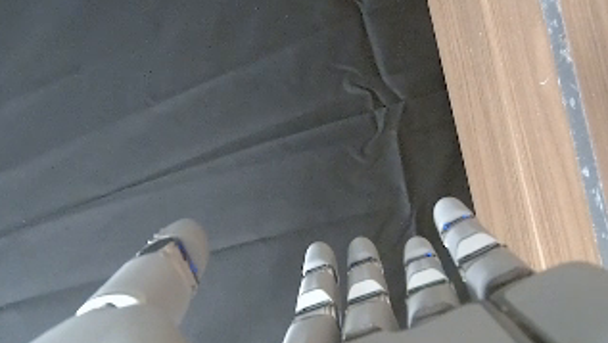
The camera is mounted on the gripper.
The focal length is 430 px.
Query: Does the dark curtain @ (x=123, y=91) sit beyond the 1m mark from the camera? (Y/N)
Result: N
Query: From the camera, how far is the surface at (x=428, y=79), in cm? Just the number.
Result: 51.6
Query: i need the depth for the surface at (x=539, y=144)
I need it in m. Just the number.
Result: 0.297
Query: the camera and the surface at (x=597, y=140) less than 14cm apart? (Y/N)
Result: N
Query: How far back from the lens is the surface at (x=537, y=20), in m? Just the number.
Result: 0.271
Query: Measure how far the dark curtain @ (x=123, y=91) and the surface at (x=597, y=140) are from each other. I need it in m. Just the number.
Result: 0.527
